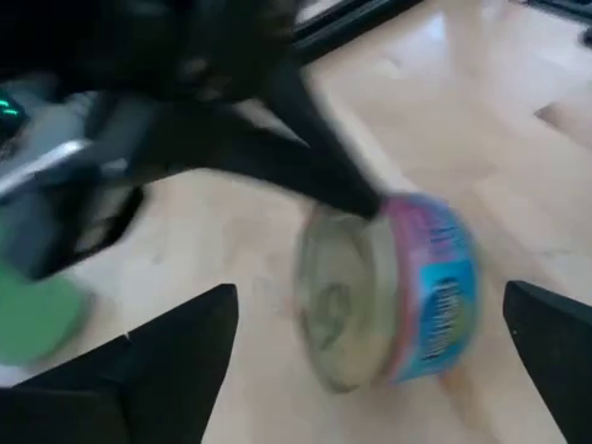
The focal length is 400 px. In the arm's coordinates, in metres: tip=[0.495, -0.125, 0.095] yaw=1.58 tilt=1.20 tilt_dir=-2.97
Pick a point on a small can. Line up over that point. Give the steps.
Small can: pixel (392, 290)
Spot straight below the gripper: (399, 347)
Gap right in the image ≈ 0.003 m
Gap up in the image ≈ 0.013 m
Image right, in the arm's axes = (cos(yaw), sin(yaw)) = (cos(1.58), sin(1.58)) = (-0.009, 1.000)
Image up, in the arm's axes = (-sin(yaw), cos(yaw)) = (-1.000, -0.009)
Move = gap right · image right + gap up · image up = 0.003 · (-0.009, 1.000) + 0.013 · (-1.000, -0.009) = (-0.013, 0.003) m
New position = tip + move = (0.495, -0.125) + (-0.013, 0.003) = (0.482, -0.122) m
Distance to move = √((-0.013)² + 0.003²) = 0.013 m
Already lined up (within 0.02 m)? 0.013 < 0.02, so yes
